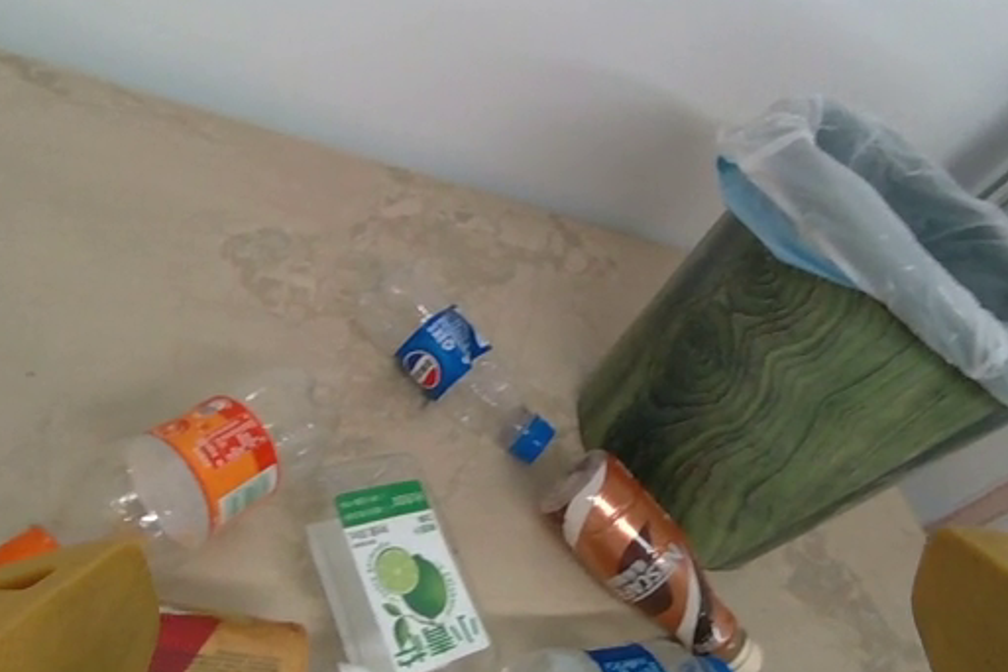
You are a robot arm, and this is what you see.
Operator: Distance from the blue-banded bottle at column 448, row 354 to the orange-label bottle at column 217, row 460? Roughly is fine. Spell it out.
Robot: Seventeen centimetres
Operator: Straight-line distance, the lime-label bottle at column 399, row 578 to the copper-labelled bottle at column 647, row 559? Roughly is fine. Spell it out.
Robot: Sixteen centimetres
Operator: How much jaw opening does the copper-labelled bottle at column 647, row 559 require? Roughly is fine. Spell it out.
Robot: Five centimetres
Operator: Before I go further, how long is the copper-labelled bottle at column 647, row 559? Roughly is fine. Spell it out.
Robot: Sixteen centimetres
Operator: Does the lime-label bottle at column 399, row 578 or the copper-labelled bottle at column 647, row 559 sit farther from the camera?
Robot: The copper-labelled bottle
